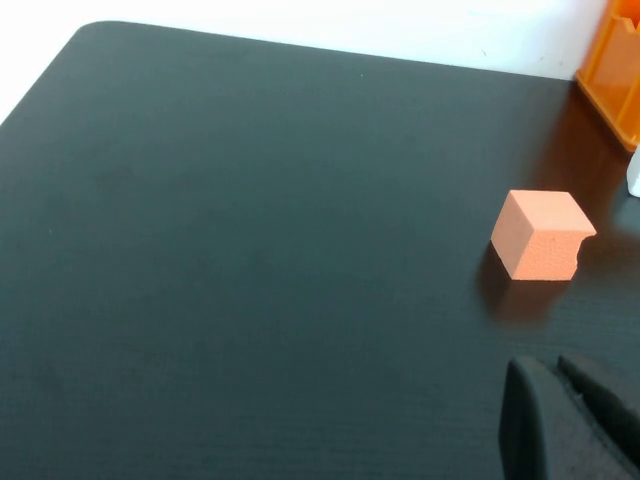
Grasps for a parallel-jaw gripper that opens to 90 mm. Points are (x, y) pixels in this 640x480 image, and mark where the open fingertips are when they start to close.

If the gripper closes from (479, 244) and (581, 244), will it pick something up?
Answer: Yes

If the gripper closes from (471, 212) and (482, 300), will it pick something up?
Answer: No

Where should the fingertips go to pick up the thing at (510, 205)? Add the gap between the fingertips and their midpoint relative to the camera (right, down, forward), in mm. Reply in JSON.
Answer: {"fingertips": [[483, 205], [584, 298]], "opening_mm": 86, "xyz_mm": [123, 0, 350]}

